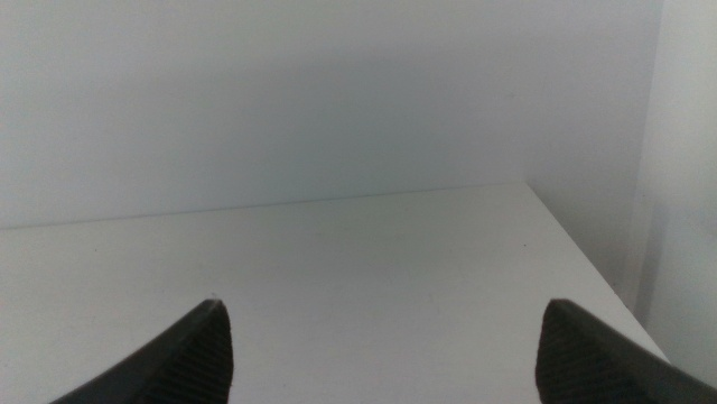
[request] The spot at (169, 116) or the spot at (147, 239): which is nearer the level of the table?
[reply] The spot at (147, 239)
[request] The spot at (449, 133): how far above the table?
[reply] 72 millimetres
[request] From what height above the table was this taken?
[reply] 274 millimetres
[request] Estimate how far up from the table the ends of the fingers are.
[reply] 195 millimetres
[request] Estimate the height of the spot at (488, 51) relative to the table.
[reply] 167 millimetres
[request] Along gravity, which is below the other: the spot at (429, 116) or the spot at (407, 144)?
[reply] The spot at (407, 144)
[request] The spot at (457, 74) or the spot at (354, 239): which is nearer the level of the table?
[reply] The spot at (354, 239)
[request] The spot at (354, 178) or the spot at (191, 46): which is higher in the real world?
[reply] The spot at (191, 46)
